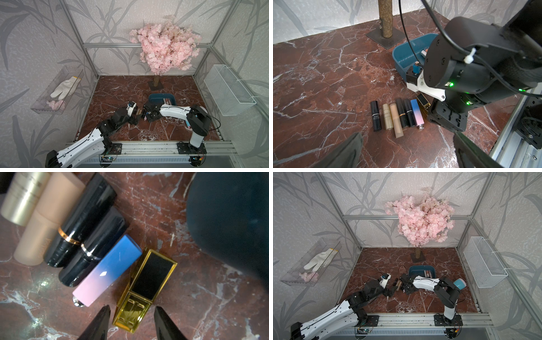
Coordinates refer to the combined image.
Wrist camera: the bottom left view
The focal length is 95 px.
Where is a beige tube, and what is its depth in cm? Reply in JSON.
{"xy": [48, 219], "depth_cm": 7.2}
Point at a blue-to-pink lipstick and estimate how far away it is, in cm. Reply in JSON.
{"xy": [107, 269], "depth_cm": 7.7}
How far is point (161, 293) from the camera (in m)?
0.101
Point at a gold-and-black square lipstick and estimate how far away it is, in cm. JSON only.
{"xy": [151, 273], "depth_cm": 7.3}
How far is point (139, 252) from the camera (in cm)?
7.2
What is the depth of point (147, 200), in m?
0.080
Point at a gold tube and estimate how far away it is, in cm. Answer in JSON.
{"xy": [23, 196], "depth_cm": 6.9}
